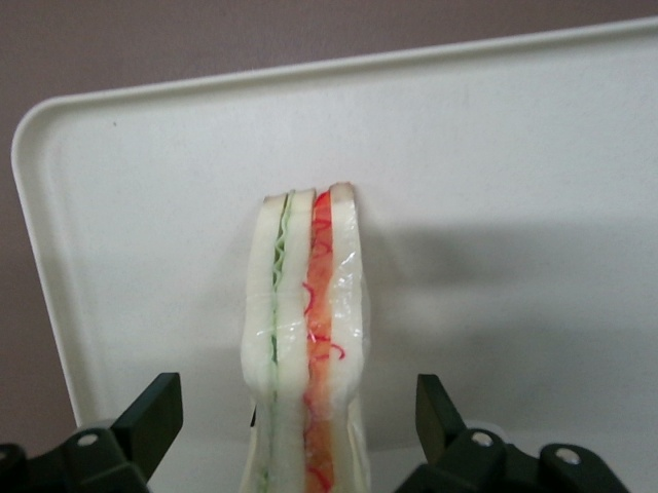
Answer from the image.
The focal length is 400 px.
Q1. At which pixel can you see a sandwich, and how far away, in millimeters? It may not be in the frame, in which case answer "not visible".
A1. (307, 308), 159 mm

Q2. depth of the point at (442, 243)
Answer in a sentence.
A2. Relative to the camera, the point at (442, 243) sits at a depth of 205 mm.

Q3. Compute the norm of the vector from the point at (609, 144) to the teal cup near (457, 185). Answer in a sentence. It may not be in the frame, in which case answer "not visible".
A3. not visible

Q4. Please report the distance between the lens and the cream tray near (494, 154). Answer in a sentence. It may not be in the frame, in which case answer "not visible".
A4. The distance from the camera to the cream tray near (494, 154) is 195 mm.

